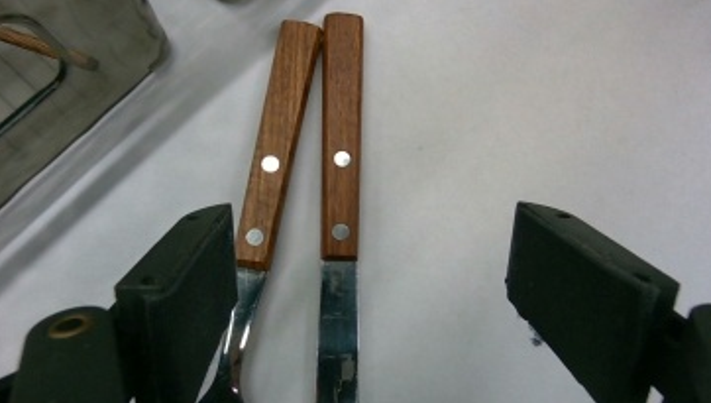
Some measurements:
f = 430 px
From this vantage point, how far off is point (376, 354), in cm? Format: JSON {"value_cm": 15.5}
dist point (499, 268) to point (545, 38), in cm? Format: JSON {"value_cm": 10.3}
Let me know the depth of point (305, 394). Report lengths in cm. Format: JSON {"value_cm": 14.9}
